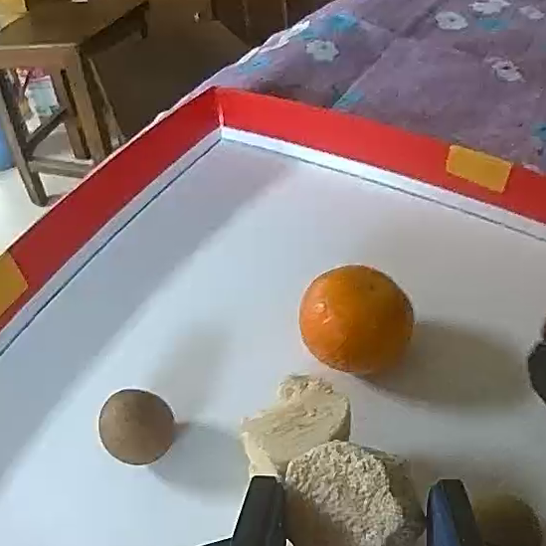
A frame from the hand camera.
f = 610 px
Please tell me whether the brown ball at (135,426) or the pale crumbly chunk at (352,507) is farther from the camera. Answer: The brown ball
